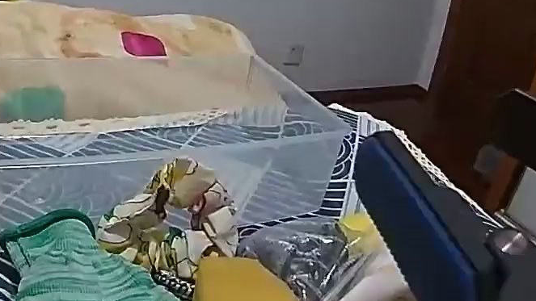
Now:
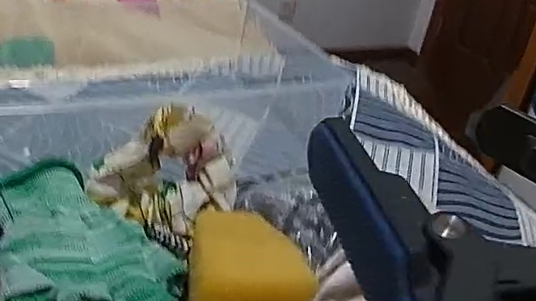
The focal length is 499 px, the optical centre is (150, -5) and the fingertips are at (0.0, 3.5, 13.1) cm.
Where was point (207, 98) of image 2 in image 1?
[211, 150]
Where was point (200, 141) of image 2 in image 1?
[204, 192]
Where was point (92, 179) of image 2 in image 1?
[102, 228]
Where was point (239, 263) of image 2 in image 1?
out of view
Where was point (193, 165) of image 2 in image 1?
[197, 214]
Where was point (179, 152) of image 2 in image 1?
[184, 202]
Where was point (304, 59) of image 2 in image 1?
[306, 109]
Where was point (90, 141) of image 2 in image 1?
[100, 192]
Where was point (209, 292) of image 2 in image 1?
out of view
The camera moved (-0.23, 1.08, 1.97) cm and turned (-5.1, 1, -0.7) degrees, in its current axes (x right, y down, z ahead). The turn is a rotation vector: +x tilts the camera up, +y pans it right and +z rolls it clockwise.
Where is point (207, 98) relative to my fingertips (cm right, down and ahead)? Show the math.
Match in image 1: (211, 150)
Lens distortion: small
Corrected for the turn = (211, 150) rotated by (5.1, -1, 0.7) degrees = (199, 103)
Shift in x = 199 - 207 = -8 px, too small to triangulate
Estimated depth ≈ 27.2 cm
Right of the camera = (x - centre x) × depth / focal length = (207 - 150) × 27.2 / 499 = 3.1 cm
Down from the camera = (y - centre y) × depth / focal length = (98 - (-5)) × 27.2 / 499 = 5.6 cm
Offset = (right, down, depth) - fingertips = (3.1, 5.6, 27.2) - (0.0, 3.5, 13.1) = (3.1, 2.1, 14.1) cm
If I closed now, would that point be between the fingertips? no
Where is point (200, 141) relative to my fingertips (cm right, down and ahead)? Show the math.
Match in image 1: (204, 192)
Lens distortion: too large to triangulate
Estimated depth ≈ 26.5 cm
Right of the camera ≈ 2.8 cm
Down from the camera ≈ 8.1 cm
Offset = (right, down, depth) - fingertips = (2.8, 8.1, 26.5) - (0.0, 3.5, 13.1) = (2.8, 4.6, 13.4) cm
If I closed now, would that point be between the fingertips? no
